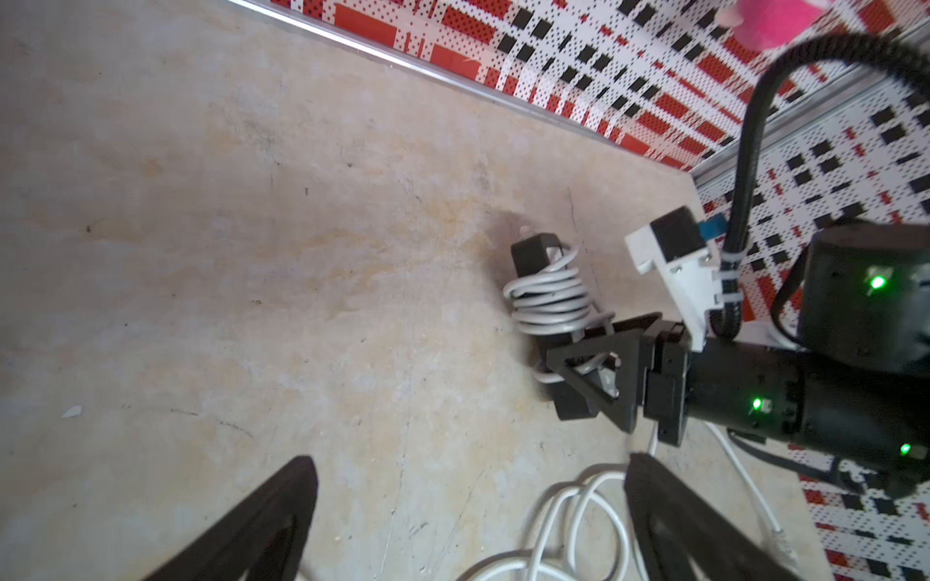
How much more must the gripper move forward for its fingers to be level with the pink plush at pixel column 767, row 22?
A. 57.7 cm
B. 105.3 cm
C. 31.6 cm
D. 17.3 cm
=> C
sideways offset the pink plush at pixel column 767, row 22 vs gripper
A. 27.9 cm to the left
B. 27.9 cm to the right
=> B
